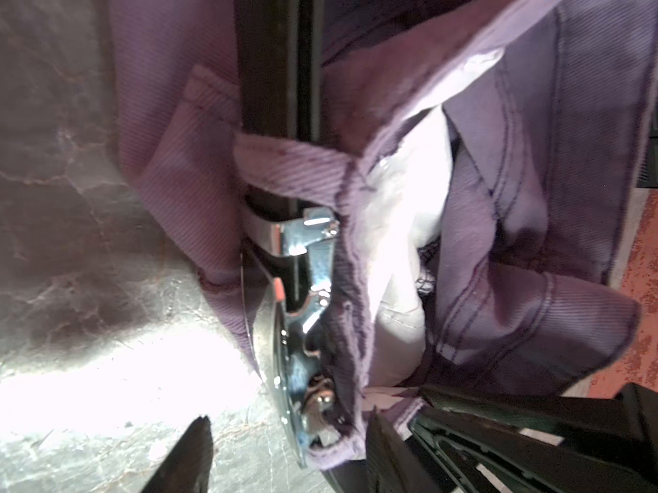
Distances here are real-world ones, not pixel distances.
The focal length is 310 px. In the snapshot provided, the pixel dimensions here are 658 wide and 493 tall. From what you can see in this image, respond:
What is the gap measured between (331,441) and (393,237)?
0.275 feet

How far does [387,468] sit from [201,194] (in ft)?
0.295

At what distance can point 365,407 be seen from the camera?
162 millimetres

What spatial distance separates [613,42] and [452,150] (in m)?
0.067

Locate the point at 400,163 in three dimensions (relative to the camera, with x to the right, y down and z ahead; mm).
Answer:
(31, -35, 147)

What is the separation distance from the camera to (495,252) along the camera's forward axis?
206mm

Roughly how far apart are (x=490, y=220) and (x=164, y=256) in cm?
16.4

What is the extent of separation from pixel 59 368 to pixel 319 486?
0.542 feet

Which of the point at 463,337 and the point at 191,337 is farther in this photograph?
the point at 463,337

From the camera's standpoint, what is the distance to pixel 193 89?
9.5 centimetres

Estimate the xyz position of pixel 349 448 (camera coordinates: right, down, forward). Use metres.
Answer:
(0.006, 0.061, 0.102)

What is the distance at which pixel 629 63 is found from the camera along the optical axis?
0.470 ft

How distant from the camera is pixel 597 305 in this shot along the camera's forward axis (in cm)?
16.0

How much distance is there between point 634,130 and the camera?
0.152m

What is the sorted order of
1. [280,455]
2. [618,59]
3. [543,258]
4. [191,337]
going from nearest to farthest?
[191,337] → [618,59] → [280,455] → [543,258]

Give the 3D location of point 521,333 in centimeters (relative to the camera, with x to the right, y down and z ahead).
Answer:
(9.7, 4.2, 17.4)

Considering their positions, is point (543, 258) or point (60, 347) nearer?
point (60, 347)

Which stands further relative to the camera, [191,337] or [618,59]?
[618,59]

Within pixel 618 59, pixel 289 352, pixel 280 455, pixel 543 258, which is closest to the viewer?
pixel 289 352

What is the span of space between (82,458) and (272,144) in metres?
0.128

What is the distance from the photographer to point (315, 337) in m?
0.095

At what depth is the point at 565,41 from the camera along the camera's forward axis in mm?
151

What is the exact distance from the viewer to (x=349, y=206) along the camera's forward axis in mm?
79
